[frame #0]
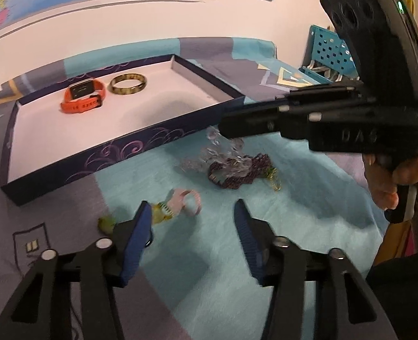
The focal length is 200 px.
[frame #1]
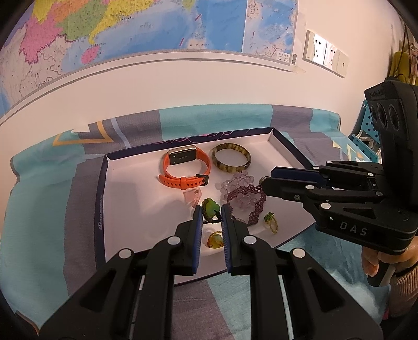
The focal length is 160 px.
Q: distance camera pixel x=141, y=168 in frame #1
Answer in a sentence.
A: From the look of it, pixel x=141, y=168 in frame #1 is 0.222 meters from the camera.
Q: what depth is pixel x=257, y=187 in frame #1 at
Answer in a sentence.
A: Looking through the camera, pixel x=257, y=187 in frame #1 is about 0.207 meters away.
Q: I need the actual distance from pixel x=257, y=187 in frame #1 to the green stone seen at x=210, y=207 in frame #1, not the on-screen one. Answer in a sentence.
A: The real-world distance between pixel x=257, y=187 in frame #1 and the green stone seen at x=210, y=207 in frame #1 is approximately 0.105 meters.
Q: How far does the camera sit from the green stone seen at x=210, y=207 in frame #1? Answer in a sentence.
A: Looking through the camera, the green stone seen at x=210, y=207 in frame #1 is about 0.123 meters away.
